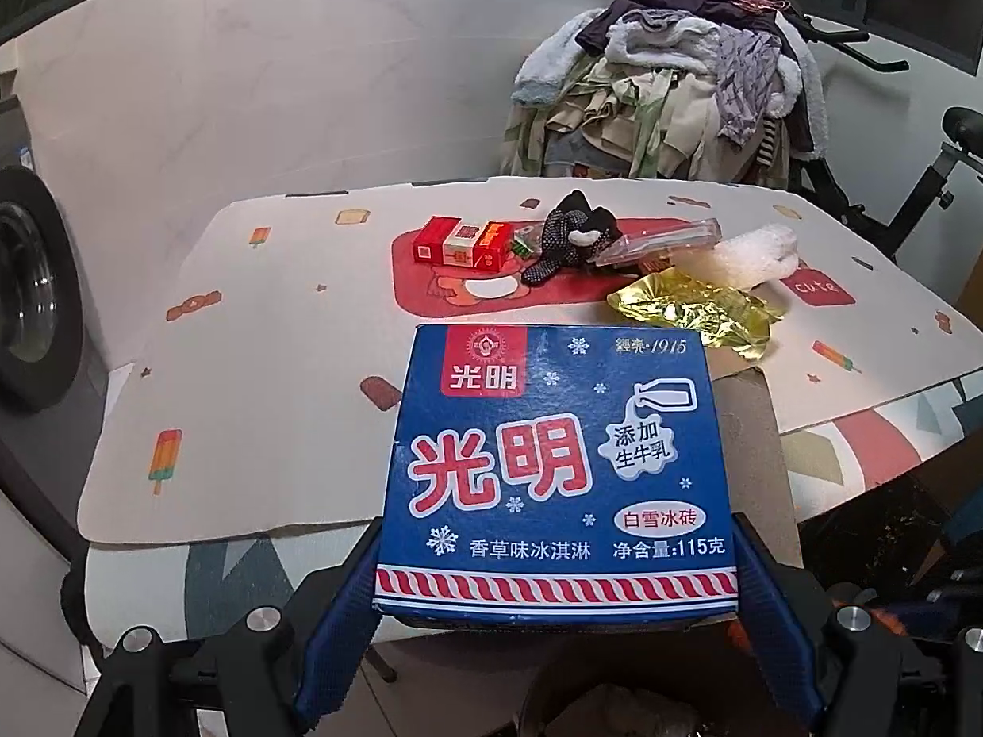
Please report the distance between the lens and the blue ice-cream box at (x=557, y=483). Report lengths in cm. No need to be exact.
11 cm
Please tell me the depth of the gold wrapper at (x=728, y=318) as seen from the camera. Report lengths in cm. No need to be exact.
33 cm
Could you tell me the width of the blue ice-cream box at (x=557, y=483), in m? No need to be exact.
0.08 m
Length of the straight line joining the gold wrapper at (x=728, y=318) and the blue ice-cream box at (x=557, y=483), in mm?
267 mm
